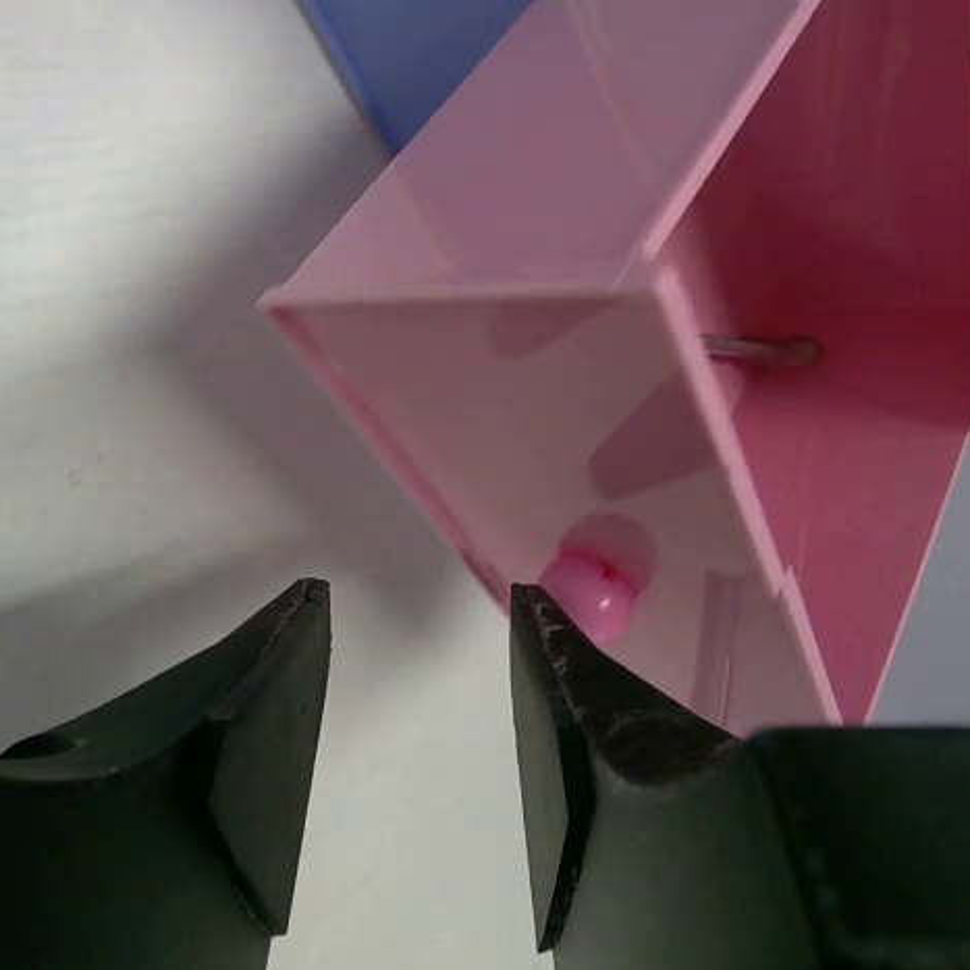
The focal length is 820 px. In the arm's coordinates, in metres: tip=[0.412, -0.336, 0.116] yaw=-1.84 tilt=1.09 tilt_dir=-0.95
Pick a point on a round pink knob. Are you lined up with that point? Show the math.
Round pink knob: at (595, 582)
Where the gripper would land if lowered straight down: (141, 541)
Error right in the picture ≈ 0.023 m
Error up in the picture ≈ 0.002 m
Picture right, in the arm's axes = (cos(yaw), sin(yaw)) = (cos(-1.84), sin(-1.84)) = (-0.266, -0.964)
Picture up, in the arm's axes = (-sin(yaw), cos(yaw)) = (0.964, -0.266)
Move = error right × picture right + error up × picture up = 0.023 × (-0.266, -0.964) + 0.002 × (0.964, -0.266) = (-0.004, -0.023) m
Goal = tip + move = (0.412, -0.336) + (-0.004, -0.023) = (0.408, -0.359) m
Distance to move = √((-0.004)² + (-0.023)²) = 0.023 m
Lined up (within 0.02 m)? 0.023 ≥ 0.02, so no
